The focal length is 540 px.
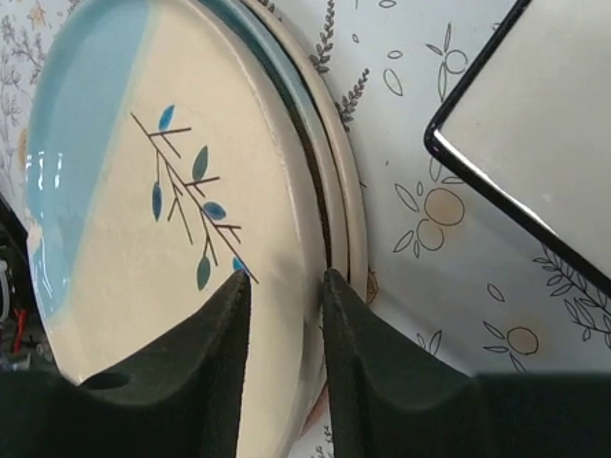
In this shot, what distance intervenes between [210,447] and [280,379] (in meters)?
0.103

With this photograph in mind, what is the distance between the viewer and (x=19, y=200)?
376mm

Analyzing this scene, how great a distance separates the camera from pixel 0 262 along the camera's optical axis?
1.218 feet

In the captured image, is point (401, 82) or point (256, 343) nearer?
point (401, 82)

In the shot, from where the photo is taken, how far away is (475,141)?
4.11 inches

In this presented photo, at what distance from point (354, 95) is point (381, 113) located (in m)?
0.012

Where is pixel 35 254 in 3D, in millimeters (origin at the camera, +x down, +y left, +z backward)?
(14, 151, -297)

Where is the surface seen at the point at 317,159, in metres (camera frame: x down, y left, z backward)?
(-0.021, -0.004, -0.164)

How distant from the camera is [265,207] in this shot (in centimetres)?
17.3

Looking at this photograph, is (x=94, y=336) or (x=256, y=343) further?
(x=94, y=336)

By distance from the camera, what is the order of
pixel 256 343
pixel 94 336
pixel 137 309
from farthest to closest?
pixel 94 336 > pixel 137 309 > pixel 256 343

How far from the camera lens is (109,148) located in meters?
0.238

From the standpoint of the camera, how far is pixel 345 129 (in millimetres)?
179

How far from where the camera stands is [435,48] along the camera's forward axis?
0.153 m

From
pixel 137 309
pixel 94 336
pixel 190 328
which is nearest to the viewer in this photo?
pixel 190 328

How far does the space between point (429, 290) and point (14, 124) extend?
319mm

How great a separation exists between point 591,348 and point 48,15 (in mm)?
318

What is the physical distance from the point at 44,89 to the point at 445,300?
8.59 inches

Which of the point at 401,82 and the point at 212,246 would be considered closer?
the point at 401,82

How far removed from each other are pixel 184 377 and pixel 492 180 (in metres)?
0.067

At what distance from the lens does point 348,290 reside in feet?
0.414

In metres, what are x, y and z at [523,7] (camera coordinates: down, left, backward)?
(-0.040, -0.039, -0.097)

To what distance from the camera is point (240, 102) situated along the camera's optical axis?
17.2cm
